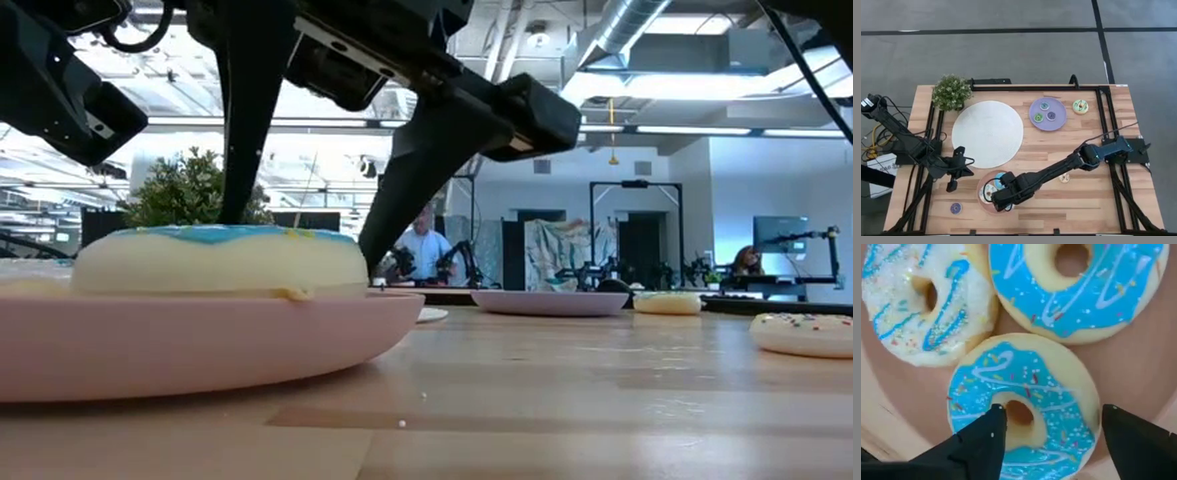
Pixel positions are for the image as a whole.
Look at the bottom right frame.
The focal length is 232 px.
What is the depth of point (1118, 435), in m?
0.089
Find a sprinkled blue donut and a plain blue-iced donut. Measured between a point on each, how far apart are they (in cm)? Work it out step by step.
Sprinkled blue donut: pixel (1021, 414), depth ~ 11.5 cm
Plain blue-iced donut: pixel (1079, 282), depth ~ 10.1 cm
Gap in the image plane ~ 6.6 cm
Depth gap = 11.5 - 10.1 = 1.4 cm
Distance = sqrt(gap in the image plane**2 + depth gap**2) = sqrt(6.6**2 + 1.4**2) = 6.7 cm
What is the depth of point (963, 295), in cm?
11.2
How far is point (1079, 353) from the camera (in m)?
0.132
